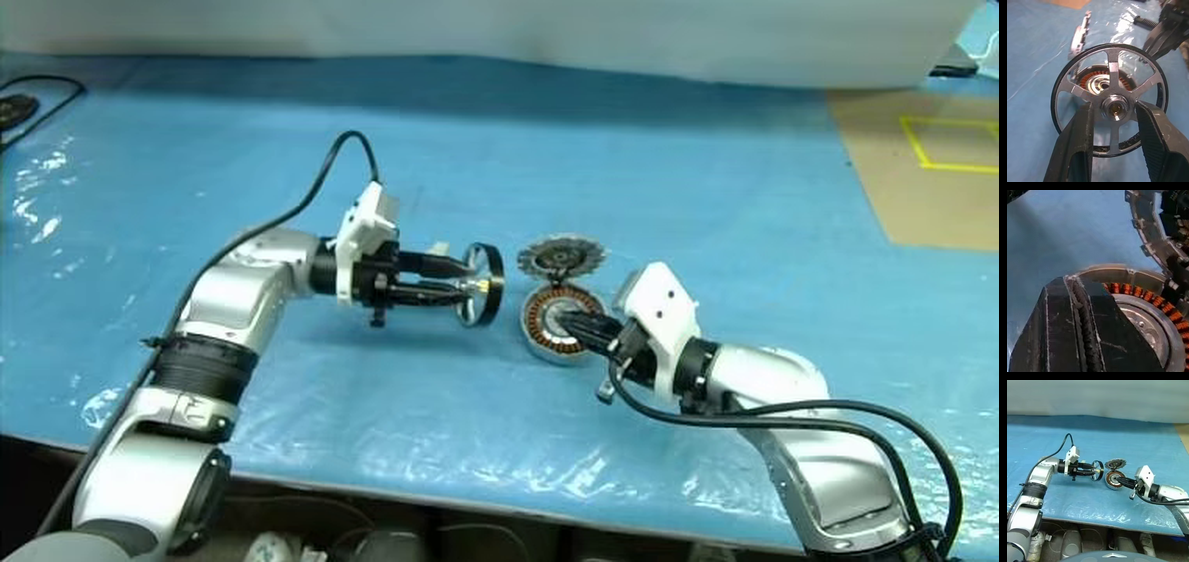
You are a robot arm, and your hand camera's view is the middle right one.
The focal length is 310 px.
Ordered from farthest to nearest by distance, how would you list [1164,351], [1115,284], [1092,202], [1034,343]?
[1092,202], [1115,284], [1164,351], [1034,343]

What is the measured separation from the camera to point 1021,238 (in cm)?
24.0

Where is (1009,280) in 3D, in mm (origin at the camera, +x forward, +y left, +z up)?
(212, 62, 0)

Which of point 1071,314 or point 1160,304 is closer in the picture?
point 1071,314

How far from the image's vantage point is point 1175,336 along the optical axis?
170mm

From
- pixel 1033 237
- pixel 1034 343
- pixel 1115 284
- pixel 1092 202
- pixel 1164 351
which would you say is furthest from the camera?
pixel 1092 202

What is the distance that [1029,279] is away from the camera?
0.21 meters

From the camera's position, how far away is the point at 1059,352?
0.216 ft

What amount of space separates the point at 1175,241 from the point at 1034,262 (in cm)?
10.2

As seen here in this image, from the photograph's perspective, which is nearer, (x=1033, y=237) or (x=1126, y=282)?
(x=1126, y=282)

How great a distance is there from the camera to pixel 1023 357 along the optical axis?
0.222 ft

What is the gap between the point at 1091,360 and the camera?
0.07 metres

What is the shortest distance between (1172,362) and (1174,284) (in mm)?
45

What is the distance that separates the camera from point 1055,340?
6.8 cm

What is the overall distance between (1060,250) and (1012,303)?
0.06 meters

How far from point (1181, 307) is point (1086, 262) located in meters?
0.08

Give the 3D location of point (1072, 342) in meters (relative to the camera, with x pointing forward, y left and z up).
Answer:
(0.069, 0.006, -0.013)

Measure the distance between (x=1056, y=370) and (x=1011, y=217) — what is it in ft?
0.71

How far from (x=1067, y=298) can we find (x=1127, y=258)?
166 millimetres

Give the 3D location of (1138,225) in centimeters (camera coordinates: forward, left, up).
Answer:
(18.2, -2.3, 3.1)

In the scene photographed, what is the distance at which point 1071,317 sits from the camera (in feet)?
0.25

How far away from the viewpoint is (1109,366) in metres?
0.07

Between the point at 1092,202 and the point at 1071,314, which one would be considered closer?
the point at 1071,314
